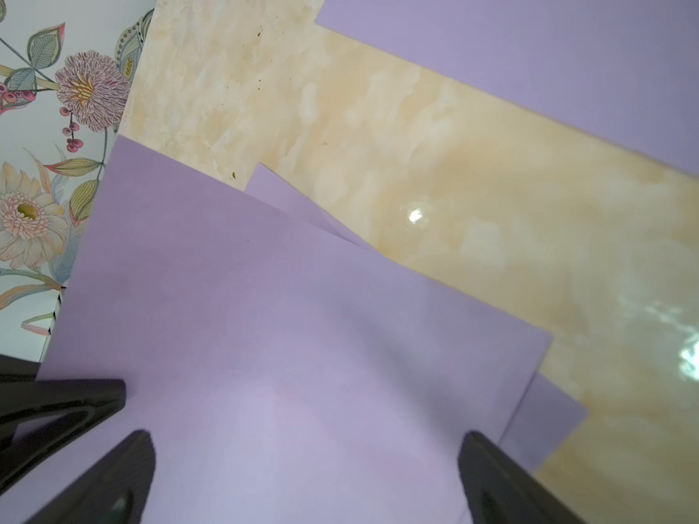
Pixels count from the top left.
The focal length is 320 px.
Report the horizontal and vertical correction that brings the gripper in line with the purple sheet near x=653, y=74. Use centimeters. Tell me briefly.
Approximately 10.3 centimetres right and 9.5 centimetres up.
How far must the end effector move forward until its tips are level with the purple sheet near x=653, y=74 in centimeters? Tell me briefly.
4.8 centimetres or so.
